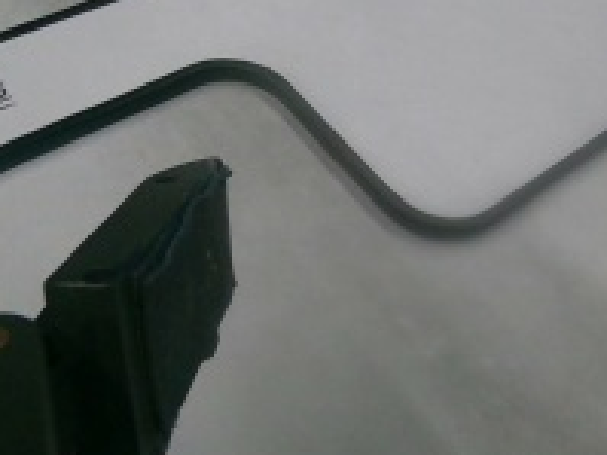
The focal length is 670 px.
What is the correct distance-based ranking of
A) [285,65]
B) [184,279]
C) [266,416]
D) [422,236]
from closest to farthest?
1. [184,279]
2. [266,416]
3. [422,236]
4. [285,65]

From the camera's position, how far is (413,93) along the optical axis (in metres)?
0.182

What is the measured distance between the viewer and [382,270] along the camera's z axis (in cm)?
15.6

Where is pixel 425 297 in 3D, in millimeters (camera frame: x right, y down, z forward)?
(28, 16, 152)

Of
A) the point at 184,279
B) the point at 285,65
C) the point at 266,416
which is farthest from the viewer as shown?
the point at 285,65

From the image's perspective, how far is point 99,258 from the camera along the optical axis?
74 millimetres

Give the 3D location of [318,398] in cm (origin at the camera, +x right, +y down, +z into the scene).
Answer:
(0.4, 3.5, 14.0)

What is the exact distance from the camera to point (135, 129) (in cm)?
17.6

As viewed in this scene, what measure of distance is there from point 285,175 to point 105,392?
10.4 cm

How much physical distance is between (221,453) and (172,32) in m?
0.116

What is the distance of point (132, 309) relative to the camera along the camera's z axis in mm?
71

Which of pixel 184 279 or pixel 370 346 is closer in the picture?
pixel 184 279

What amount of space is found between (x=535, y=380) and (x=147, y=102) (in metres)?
0.119

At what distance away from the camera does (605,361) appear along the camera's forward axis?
145 mm

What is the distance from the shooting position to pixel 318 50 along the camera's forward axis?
0.190m

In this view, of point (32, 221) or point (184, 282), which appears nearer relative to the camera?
point (184, 282)

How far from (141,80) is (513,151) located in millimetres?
101

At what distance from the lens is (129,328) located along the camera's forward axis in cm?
7.0

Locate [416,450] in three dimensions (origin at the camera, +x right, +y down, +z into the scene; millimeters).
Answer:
(23, 45, 134)

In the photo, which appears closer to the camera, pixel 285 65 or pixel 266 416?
pixel 266 416

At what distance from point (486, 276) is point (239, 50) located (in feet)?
0.306

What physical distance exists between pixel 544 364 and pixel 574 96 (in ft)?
0.275

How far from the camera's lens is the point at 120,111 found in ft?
0.582
